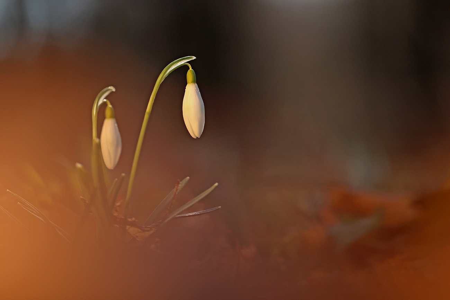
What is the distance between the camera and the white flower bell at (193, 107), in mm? 129 mm.
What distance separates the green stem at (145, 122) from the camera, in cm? 13.3 cm.
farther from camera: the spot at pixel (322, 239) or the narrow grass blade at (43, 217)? The spot at pixel (322, 239).
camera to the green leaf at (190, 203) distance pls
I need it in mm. 135 mm.
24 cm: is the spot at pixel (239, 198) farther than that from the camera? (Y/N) N.
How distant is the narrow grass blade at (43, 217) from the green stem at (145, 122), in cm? 5.3 cm.
